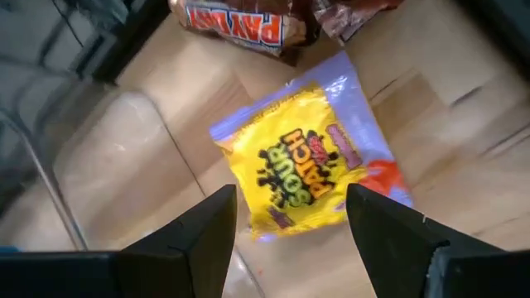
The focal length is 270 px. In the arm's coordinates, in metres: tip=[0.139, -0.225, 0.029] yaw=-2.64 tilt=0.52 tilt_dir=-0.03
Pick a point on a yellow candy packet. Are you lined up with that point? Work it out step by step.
Yellow candy packet: at (302, 169)
Where the gripper would land: (319, 179)
Error right in the image ≈ -0.009 m
Error up in the image ≈ 0.005 m
Image right, in the arm's axes = (cos(yaw), sin(yaw)) = (cos(-2.64), sin(-2.64)) = (-0.877, -0.481)
Image up, in the arm's axes = (-sin(yaw), cos(yaw)) = (0.481, -0.877)
Move = error right × image right + error up × image up = -0.009 × (-0.877, -0.481) + 0.005 × (0.481, -0.877) = (0.010, 0.000) m
New position = tip + move = (0.139, -0.225) + (0.010, 0.000) = (0.149, -0.225) m
Length of the move = √(0.010² + 0.000²) = 0.010 m
Lined up (within 0.02 m)? 0.010 < 0.02, so yes
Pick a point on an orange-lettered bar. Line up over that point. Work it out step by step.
Orange-lettered bar: at (236, 21)
Where the gripper would land: (319, 179)
Error right in the image ≈ -0.038 m
Error up in the image ≈ 0.078 m
Image right, in the arm's axes = (cos(yaw), sin(yaw)) = (cos(-2.64), sin(-2.64)) = (-0.877, -0.481)
Image up, in the arm's axes = (-sin(yaw), cos(yaw)) = (0.481, -0.877)
Move = error right × image right + error up × image up = -0.038 × (-0.877, -0.481) + 0.078 × (0.481, -0.877) = (0.071, -0.050) m
New position = tip + move = (0.139, -0.225) + (0.071, -0.050) = (0.210, -0.275) m
Length of the move = √(0.071² + (-0.050)²) = 0.087 m
Lined up already (within 0.02 m)? 0.087 ≥ 0.02, so no
